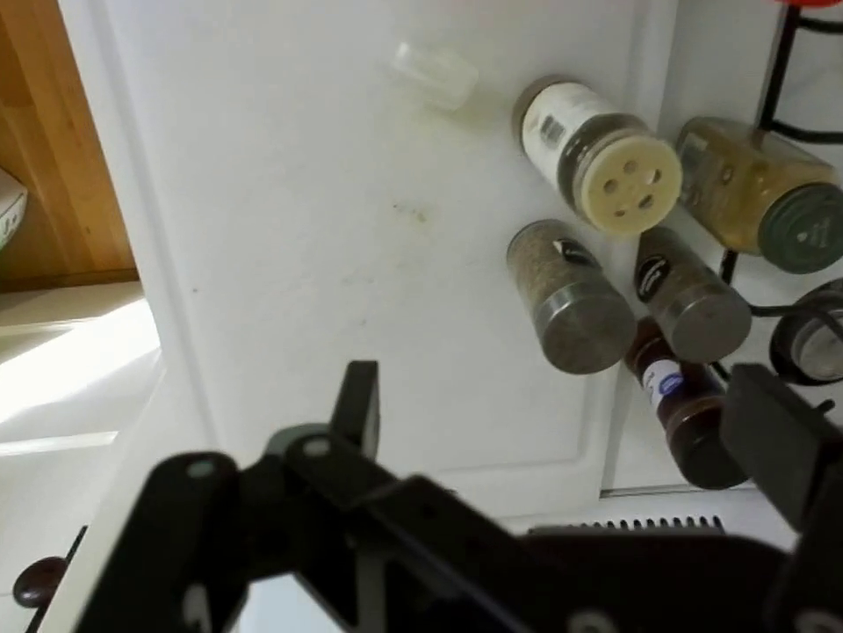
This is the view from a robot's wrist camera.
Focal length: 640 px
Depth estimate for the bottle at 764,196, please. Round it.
About 12 inches from the camera.

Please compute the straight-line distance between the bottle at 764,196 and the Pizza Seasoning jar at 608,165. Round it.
~4 inches

